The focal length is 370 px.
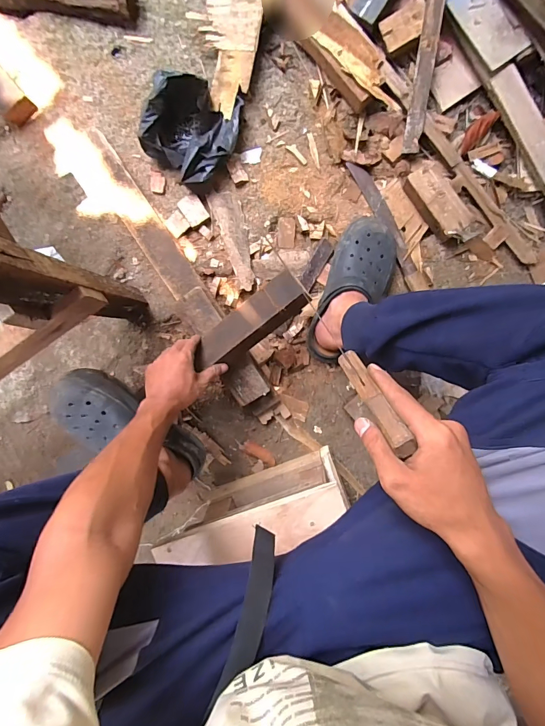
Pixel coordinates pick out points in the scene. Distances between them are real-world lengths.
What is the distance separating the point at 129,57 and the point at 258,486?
879mm

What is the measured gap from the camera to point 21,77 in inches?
28.46

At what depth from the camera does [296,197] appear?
727 millimetres

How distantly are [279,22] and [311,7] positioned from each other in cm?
6.5

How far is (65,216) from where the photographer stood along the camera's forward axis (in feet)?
2.418

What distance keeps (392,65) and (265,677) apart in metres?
0.927

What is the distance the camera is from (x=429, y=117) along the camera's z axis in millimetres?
682

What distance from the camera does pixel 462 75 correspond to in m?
0.678

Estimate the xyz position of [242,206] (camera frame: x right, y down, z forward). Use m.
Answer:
(-0.059, -0.310, 0.728)

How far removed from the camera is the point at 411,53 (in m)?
0.700

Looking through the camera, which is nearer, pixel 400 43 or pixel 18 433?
pixel 400 43

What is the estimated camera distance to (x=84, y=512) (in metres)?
0.310

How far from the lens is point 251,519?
0.503m

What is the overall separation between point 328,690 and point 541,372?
11.47 inches

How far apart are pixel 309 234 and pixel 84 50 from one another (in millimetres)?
564

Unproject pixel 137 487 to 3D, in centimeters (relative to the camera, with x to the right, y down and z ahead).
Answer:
(-13.6, 12.5, 36.9)

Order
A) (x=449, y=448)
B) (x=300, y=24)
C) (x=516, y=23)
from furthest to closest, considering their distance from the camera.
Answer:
(x=300, y=24), (x=516, y=23), (x=449, y=448)

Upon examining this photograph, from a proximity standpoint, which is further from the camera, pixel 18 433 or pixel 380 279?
pixel 18 433

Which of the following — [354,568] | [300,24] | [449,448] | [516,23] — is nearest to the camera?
[449,448]

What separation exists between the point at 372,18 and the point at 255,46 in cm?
21.7

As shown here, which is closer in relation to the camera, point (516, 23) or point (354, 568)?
point (354, 568)

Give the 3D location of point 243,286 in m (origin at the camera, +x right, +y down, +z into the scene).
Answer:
(-0.058, -0.152, 0.733)

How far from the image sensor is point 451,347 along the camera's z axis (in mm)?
413
